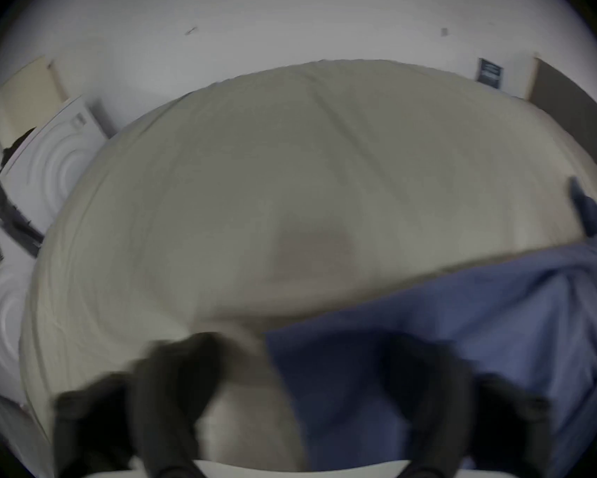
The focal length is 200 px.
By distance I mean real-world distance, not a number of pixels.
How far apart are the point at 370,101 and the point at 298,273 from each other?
0.261m

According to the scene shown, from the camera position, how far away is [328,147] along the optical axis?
6.88 inches

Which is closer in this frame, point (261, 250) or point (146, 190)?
point (261, 250)

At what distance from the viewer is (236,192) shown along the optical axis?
0.536 ft

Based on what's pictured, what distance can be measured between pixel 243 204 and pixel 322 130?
0.120m

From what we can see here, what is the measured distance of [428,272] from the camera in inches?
3.97

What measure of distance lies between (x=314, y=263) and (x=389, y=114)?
0.703 feet

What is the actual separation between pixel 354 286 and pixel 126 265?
20.6cm

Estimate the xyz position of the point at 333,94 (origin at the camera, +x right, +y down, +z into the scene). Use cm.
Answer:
(5.4, -22.3, 25.4)

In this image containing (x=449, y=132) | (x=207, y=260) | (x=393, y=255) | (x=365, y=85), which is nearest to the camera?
(x=393, y=255)

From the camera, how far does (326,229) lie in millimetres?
128

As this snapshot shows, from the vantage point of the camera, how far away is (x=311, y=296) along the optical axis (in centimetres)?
10.7

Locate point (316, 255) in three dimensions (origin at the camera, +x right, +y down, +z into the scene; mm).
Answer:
(11, 10, 120)

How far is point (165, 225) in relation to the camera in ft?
0.534

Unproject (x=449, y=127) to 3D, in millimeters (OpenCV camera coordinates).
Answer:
(186, -140, 175)

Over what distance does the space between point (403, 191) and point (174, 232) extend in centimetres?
19.2

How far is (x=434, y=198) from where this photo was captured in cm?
12.6

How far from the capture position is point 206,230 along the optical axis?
5.80 inches

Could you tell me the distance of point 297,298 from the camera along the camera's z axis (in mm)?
108

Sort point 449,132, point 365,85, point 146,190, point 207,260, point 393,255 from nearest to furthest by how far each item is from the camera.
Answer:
1. point 393,255
2. point 207,260
3. point 449,132
4. point 146,190
5. point 365,85

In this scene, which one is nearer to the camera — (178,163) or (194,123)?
(178,163)

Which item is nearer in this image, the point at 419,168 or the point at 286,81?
the point at 419,168

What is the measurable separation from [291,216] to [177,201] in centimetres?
12.6
